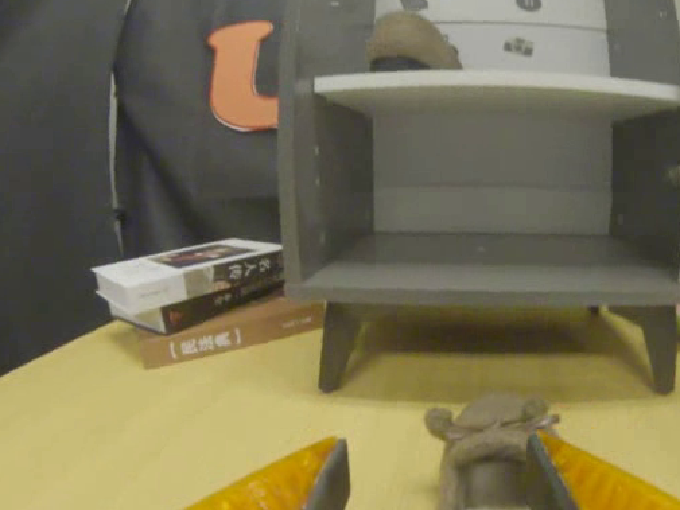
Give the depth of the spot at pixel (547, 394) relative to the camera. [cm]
32.7
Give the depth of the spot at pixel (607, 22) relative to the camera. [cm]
42.1
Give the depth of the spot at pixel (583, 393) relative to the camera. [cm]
31.9
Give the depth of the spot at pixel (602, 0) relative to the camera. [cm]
42.4
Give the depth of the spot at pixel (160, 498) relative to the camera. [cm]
21.9
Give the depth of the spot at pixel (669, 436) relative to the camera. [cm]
22.9
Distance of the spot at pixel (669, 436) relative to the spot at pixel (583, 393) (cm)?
9.8
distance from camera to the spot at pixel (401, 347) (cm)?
45.4
